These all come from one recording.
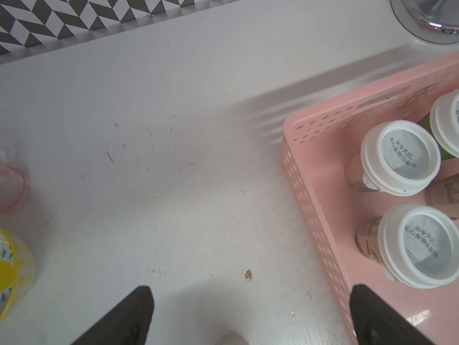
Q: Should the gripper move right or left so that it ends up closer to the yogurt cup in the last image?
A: right
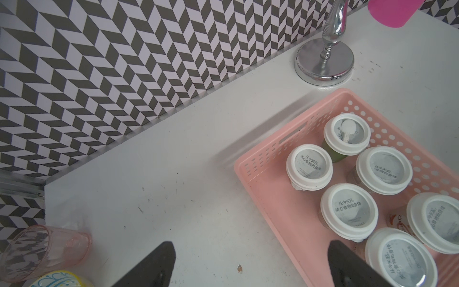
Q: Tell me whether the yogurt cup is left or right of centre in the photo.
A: right
